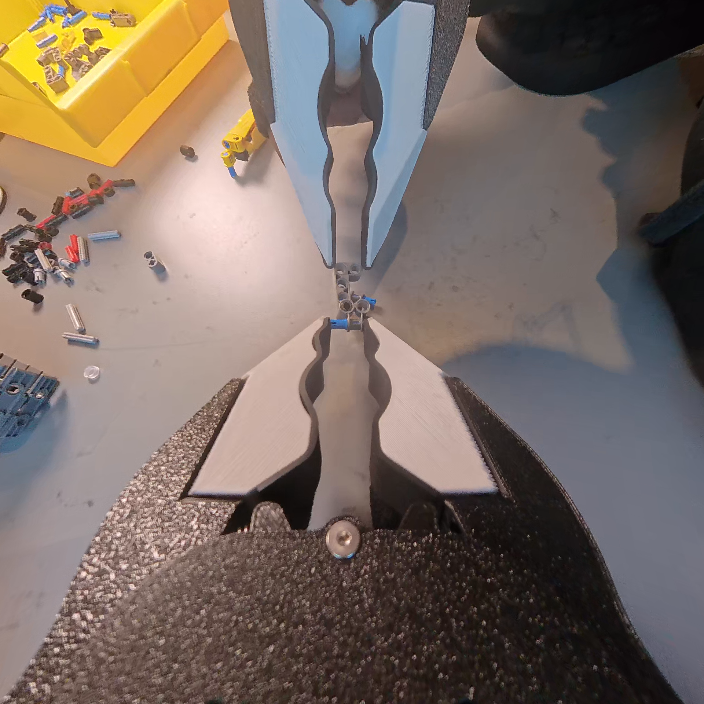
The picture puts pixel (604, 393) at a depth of 15 cm.
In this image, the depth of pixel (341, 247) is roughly 20 cm.
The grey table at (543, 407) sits 15 cm from the camera.
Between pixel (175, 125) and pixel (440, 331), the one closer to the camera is pixel (440, 331).
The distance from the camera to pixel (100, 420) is 18 cm.
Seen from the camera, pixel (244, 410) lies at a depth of 8 cm.
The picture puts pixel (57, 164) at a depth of 26 cm.
